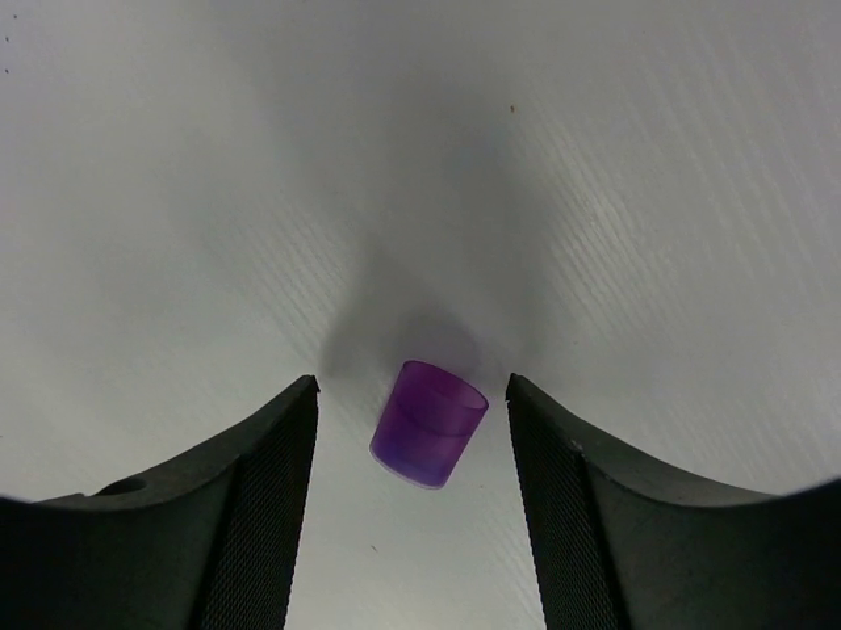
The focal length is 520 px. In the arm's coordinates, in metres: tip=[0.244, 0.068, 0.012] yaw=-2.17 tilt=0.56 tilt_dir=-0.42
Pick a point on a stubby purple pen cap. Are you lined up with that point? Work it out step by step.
Stubby purple pen cap: at (434, 412)
Where the gripper would land: (411, 388)
Error right in the picture ≈ 0.008 m
Error up in the picture ≈ -0.004 m
Picture right, in the arm's axes = (cos(yaw), sin(yaw)) = (cos(-2.17), sin(-2.17)) = (-0.564, -0.826)
Picture up, in the arm's axes = (-sin(yaw), cos(yaw)) = (0.826, -0.564)
Move = error right · picture right + error up · picture up = 0.008 · (-0.564, -0.826) + (-0.004) · (0.826, -0.564) = (-0.008, -0.004) m
Goal = tip + move = (0.244, 0.068) + (-0.008, -0.004) = (0.236, 0.064) m
Length of the move = √((-0.008)² + (-0.004)²) = 0.009 m
Lined up (within 0.02 m)? 0.009 < 0.02, so yes
